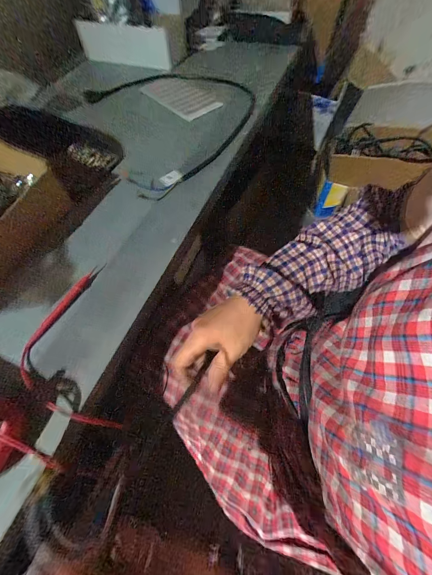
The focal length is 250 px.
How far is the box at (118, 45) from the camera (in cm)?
75.9
